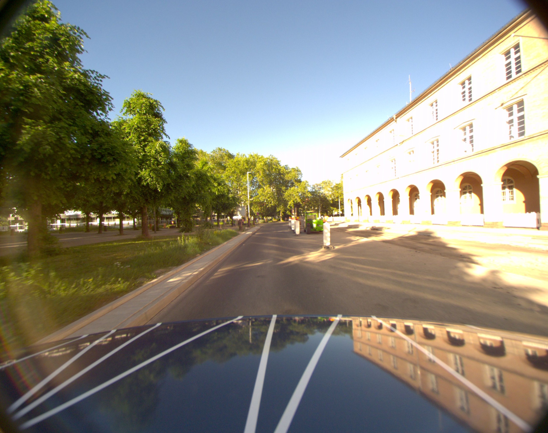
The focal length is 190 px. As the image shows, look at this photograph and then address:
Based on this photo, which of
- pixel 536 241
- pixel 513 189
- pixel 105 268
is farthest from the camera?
pixel 513 189

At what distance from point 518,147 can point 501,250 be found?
9.20m

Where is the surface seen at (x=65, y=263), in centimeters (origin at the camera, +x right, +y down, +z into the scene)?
(-763, 163, 700)

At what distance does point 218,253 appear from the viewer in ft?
27.2

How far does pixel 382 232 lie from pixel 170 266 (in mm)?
18324

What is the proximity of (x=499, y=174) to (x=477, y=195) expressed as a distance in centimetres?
495

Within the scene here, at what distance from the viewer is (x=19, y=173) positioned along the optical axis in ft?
23.4

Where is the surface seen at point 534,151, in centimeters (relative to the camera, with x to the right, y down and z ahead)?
(1608, -416, 1194)

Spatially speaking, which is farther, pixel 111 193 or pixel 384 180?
pixel 384 180

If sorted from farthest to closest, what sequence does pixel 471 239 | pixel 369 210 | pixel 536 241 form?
pixel 369 210
pixel 471 239
pixel 536 241

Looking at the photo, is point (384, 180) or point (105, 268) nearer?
point (105, 268)

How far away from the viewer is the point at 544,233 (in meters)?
11.1

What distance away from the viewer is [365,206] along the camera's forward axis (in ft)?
107

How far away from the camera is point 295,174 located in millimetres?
51613

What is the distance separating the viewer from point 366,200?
3264 centimetres

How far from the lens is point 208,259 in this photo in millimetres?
7131

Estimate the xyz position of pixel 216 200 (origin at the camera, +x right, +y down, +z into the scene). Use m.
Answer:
(-8.75, -2.70, 28.82)

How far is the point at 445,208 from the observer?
2158 centimetres

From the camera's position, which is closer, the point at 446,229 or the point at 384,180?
the point at 446,229

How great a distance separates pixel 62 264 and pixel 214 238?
6.09m

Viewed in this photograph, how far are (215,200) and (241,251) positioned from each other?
20.7 meters

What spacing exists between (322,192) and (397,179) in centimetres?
4263

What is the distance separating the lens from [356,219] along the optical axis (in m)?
35.7
